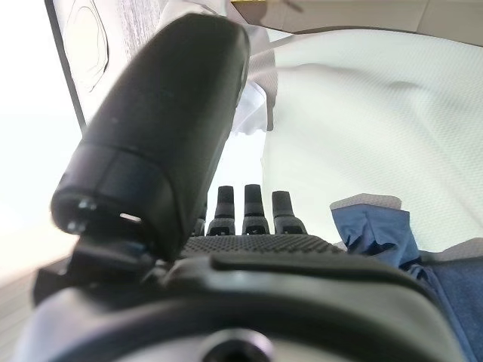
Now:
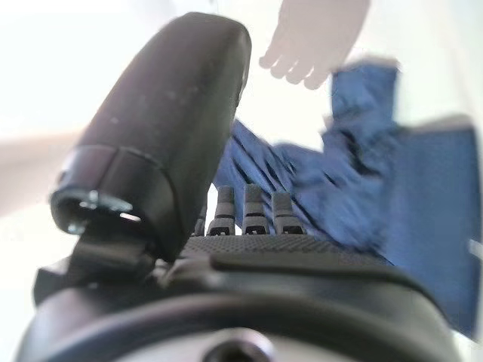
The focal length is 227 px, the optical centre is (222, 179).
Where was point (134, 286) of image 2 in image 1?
on the gripper
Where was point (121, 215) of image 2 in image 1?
on the gripper
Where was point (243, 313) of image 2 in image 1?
on the gripper
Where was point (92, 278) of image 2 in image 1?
on the gripper
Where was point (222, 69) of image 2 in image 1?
on the gripper
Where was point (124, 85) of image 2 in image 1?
on the gripper
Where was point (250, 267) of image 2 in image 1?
on the gripper
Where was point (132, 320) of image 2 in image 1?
on the gripper
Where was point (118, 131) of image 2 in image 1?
on the gripper
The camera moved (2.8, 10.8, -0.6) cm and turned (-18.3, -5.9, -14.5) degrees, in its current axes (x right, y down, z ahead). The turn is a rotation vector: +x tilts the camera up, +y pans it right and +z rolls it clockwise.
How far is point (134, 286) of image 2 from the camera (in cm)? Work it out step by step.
Match in image 1: it moves with the camera, so can't triangulate
Estimated depth ≈ 5.5 cm
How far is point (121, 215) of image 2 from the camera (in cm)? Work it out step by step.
Match in image 1: it moves with the camera, so can't triangulate
Estimated depth ≈ 5.2 cm
